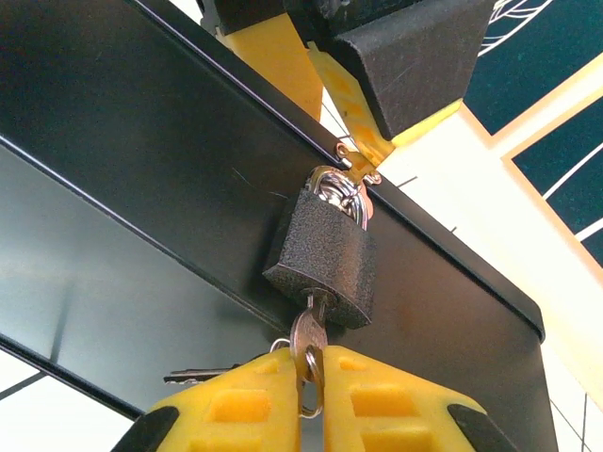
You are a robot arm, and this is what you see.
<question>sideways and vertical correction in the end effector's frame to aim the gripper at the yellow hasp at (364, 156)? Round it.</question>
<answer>It's 2 centimetres right and 3 centimetres up.</answer>
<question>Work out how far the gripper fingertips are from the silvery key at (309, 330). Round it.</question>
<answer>1 centimetre, roughly.</answer>
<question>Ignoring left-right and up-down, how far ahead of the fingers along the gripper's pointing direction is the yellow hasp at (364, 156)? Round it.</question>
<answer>7 centimetres forward.</answer>
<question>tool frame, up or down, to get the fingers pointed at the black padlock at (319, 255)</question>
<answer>Move the gripper up.</answer>
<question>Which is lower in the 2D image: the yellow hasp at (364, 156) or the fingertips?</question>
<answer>In the 2D image, the fingertips appear lower than the yellow hasp at (364, 156).</answer>
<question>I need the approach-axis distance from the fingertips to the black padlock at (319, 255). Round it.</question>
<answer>Approximately 2 centimetres.</answer>
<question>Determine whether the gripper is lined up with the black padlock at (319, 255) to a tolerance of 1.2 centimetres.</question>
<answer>No</answer>
